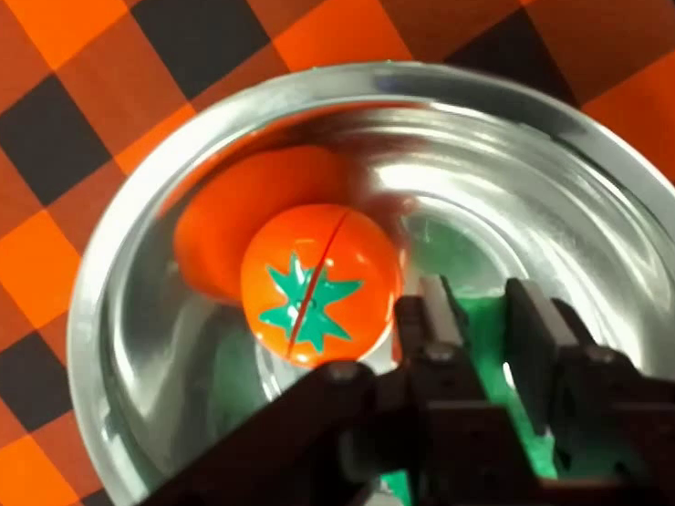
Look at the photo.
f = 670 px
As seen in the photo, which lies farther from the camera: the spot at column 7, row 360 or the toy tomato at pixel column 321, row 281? spot at column 7, row 360
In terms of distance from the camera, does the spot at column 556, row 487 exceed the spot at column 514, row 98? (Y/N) N
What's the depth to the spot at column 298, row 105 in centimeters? 18.3
